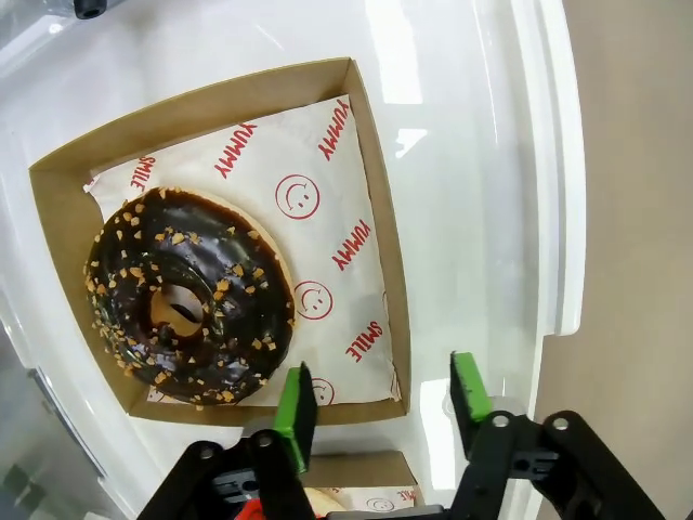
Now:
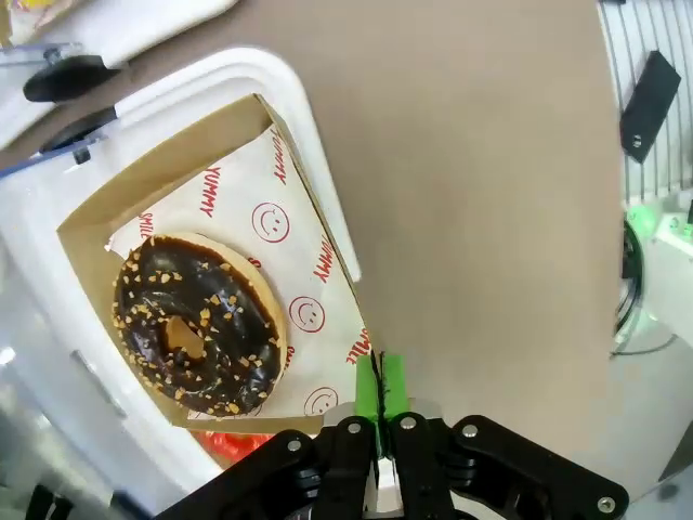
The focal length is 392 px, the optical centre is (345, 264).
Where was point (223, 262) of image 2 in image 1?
moved
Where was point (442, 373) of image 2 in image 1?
hidden
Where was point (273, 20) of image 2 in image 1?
out of view
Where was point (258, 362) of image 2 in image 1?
moved
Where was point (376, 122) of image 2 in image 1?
[625, 74]
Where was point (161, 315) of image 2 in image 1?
moved
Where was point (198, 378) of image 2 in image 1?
moved
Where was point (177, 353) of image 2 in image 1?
moved
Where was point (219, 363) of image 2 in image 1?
moved
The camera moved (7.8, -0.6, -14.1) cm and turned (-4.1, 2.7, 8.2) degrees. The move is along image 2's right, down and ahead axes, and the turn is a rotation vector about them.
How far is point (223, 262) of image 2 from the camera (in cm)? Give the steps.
In image 1: it moved, so can't triangulate
Depth ≈ 14.3 cm
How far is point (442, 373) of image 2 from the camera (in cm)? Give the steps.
In image 1: hidden, so can't triangulate
Depth ≈ 36.4 cm
